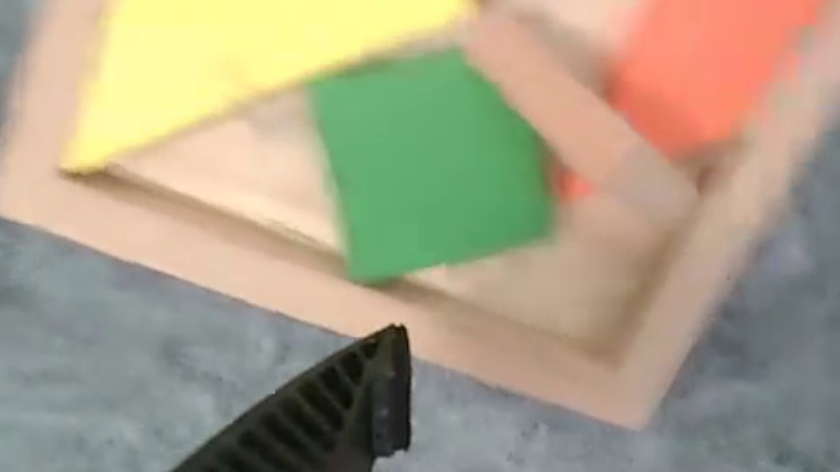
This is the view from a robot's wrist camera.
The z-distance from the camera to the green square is 5.2 inches.
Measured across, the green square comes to 1.4 inches.
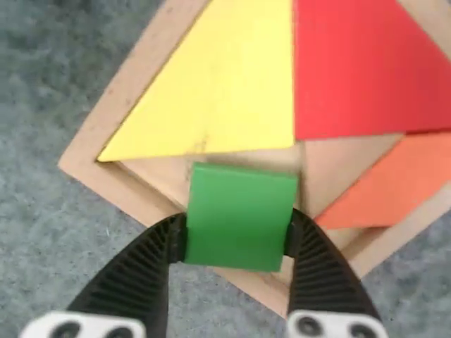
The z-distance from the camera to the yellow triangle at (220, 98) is 4.1 inches.
